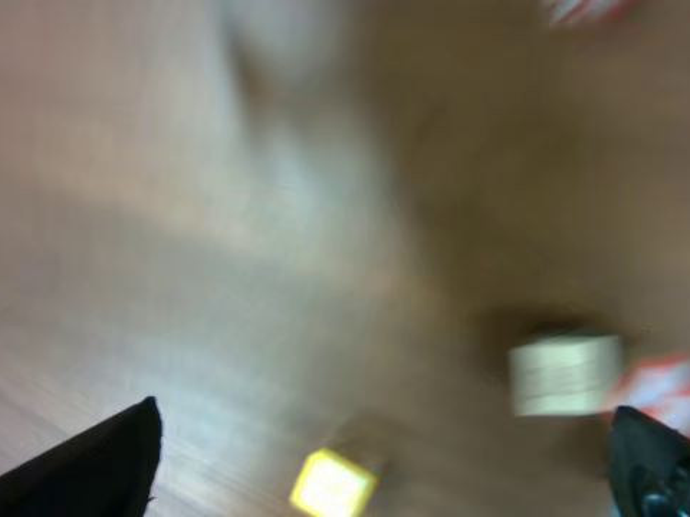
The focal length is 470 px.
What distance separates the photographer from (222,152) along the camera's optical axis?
25.8 cm

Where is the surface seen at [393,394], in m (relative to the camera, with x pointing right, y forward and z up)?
(0.025, 0.233, -0.068)

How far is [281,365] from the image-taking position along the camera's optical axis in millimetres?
251

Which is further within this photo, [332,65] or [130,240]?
[130,240]

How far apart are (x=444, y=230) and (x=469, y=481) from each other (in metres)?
0.123

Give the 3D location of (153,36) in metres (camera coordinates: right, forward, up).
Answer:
(-0.107, 0.270, 0.125)

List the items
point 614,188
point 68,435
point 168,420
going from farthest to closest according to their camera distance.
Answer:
1. point 68,435
2. point 168,420
3. point 614,188

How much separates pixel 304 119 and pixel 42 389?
23.0 centimetres

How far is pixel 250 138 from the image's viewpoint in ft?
0.830

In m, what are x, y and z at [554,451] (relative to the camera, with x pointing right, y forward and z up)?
(0.099, 0.211, -0.091)

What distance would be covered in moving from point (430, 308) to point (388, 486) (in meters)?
0.094

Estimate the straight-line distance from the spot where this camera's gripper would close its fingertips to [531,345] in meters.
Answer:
0.120

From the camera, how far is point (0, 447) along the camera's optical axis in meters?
0.311

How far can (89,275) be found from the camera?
0.937 feet

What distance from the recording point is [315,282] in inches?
9.59

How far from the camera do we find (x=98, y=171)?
0.927 feet

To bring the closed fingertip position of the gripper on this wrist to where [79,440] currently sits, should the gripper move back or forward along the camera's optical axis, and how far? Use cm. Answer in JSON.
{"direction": "back", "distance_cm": 1.7}

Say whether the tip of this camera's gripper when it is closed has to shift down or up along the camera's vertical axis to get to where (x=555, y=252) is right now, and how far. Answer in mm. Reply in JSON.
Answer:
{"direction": "up", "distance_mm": 38}

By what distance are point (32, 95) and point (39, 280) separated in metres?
0.112

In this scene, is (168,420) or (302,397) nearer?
(302,397)

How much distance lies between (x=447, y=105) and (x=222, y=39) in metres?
0.129

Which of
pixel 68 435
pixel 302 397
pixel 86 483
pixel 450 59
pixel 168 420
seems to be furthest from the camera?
pixel 68 435

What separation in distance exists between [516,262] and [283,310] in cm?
12.1

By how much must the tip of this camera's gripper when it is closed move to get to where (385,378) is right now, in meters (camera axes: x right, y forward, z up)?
(0.013, 0.139, -0.026)

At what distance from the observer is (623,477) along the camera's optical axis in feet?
0.277

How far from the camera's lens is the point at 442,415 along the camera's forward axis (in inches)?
8.89
